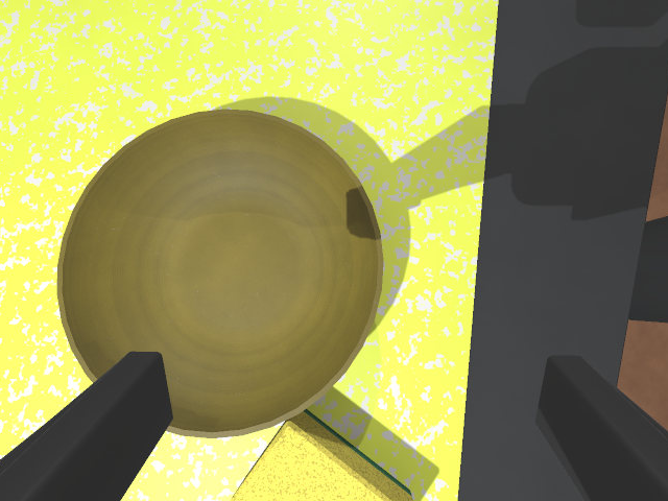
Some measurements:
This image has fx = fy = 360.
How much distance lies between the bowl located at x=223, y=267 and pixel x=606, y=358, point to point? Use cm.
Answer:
25.0 cm
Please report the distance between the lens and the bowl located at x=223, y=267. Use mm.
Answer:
237 mm
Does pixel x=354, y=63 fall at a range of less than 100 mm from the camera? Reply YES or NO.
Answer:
NO
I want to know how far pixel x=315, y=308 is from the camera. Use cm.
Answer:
22.5 cm
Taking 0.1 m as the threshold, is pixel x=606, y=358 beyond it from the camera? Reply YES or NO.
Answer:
YES
